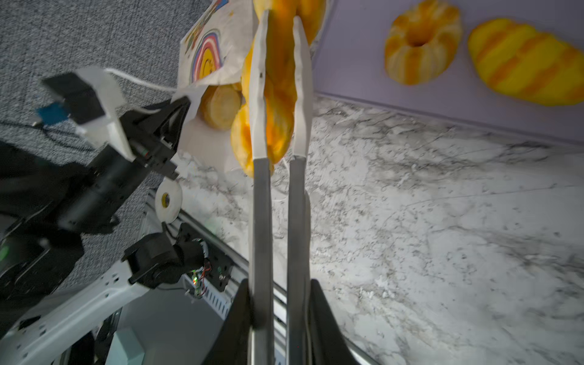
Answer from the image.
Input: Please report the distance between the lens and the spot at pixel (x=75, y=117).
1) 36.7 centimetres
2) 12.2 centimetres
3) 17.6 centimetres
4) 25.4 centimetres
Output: 3
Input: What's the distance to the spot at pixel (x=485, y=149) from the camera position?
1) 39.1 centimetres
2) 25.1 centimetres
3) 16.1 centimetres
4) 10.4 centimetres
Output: 2
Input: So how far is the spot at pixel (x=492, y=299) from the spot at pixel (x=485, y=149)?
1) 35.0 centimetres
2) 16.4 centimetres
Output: 2
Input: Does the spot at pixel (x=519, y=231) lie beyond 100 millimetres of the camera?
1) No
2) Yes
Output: 2
